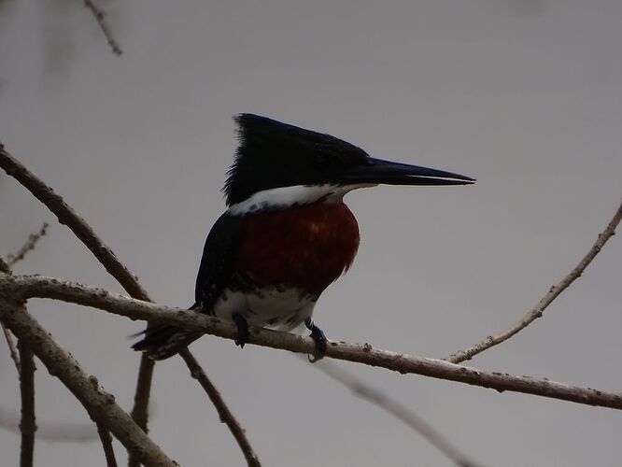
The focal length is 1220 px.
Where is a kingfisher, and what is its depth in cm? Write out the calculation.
Location: (284, 231)
Edges: (166, 357), (354, 147)
Size in the image = √((354 − 166)² + (357 − 147)²) = 282 px
Physical size ≈ 15.0 cm
Depth = focal length × physical size ÷ size in the image = 1220 × 15.0 ÷ 282 = 64.9 cm
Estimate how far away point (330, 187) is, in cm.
64.1
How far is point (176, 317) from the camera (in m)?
0.572
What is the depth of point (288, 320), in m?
0.683
